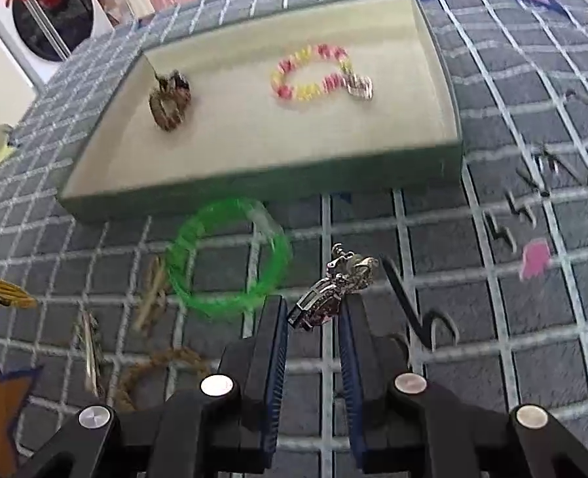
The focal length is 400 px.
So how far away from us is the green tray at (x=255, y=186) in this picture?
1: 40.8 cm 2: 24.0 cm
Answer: 2
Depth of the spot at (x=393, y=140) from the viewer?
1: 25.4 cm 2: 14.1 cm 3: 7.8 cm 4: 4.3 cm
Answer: 1
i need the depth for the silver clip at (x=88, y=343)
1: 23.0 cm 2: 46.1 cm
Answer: 1
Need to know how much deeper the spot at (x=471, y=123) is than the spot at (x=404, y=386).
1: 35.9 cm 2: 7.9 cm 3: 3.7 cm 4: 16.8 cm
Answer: 4
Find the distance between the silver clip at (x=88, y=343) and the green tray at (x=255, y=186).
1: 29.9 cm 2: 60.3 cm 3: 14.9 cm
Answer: 3
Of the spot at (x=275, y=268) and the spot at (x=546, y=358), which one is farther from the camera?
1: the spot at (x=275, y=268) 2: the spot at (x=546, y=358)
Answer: 1
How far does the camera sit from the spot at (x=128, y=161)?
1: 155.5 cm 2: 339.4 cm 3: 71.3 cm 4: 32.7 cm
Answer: 4
